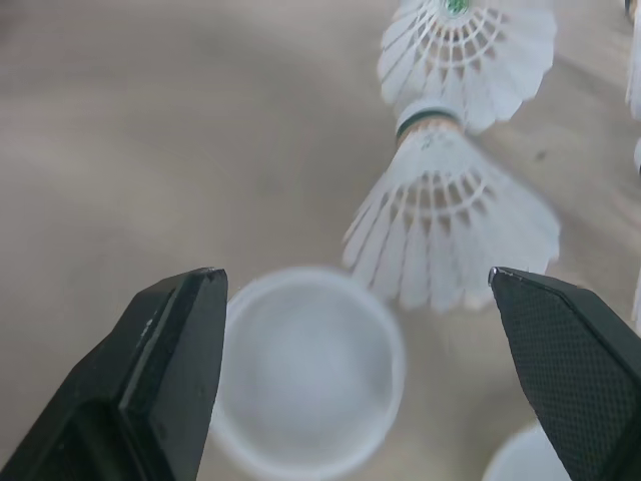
Camera-to-spot at 395,156 range (centimetres)? 16.9cm.
Camera-to-spot at 495,118 range (centimetres)? 17.8cm.
Camera-to-spot at 584,450 range (centimetres)? 6.7cm.
